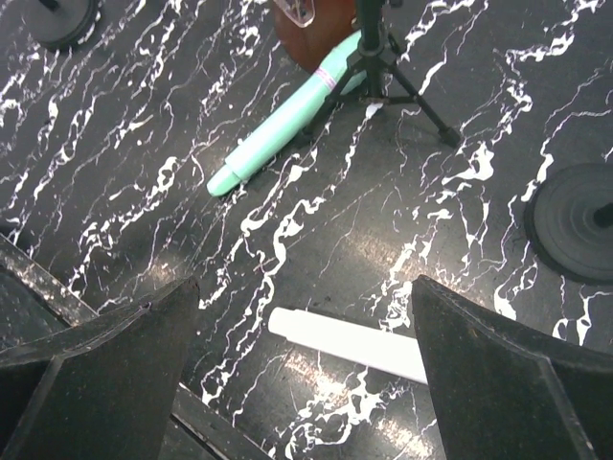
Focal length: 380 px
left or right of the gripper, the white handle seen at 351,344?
Hmm, right.

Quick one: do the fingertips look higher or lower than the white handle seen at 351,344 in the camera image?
In the camera image, the fingertips appear higher than the white handle seen at 351,344.

